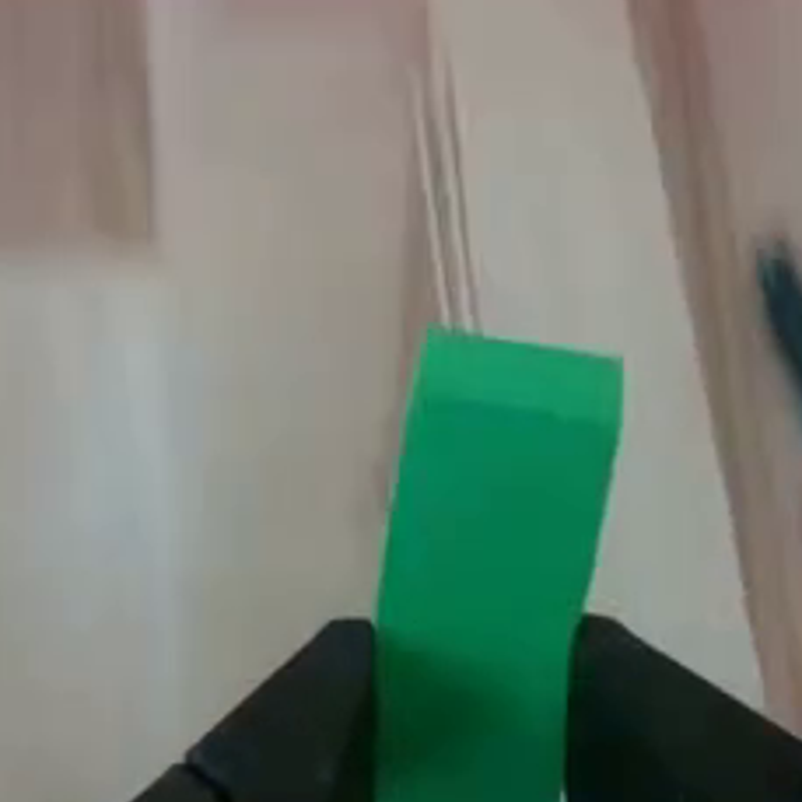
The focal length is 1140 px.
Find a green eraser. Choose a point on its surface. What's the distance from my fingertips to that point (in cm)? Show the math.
Where the fingertips would meet: pixel (484, 678), depth ≈ 11.0 cm
Green eraser: pixel (516, 404), depth ≈ 8.9 cm
Forward = object depth - fingertip depth = 8.9 - 11.0 = -2.1 cm
Right of the fingertips ≈ 0.1 cm
Down from the fingertips ≈ -2.5 cm
Distance = √(forward² + right² + down²) = √((-2.1)² + 0.1² + (-2.5)²) = 3.3 cm
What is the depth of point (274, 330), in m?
0.178
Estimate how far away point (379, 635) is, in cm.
9.3
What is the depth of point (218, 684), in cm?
16.1
